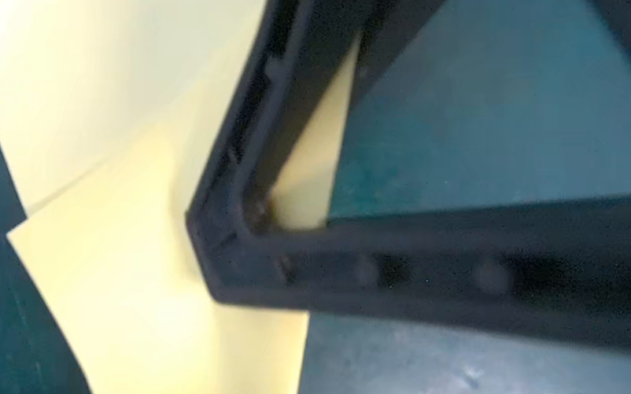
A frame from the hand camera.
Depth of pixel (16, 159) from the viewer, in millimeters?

~126 mm

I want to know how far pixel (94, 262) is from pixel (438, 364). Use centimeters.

~8.3 cm

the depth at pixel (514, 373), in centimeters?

~13.5 cm

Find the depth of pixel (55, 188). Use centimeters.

~12.7 cm

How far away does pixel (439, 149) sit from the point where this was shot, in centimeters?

~14.0 cm

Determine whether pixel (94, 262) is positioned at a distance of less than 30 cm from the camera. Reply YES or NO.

YES

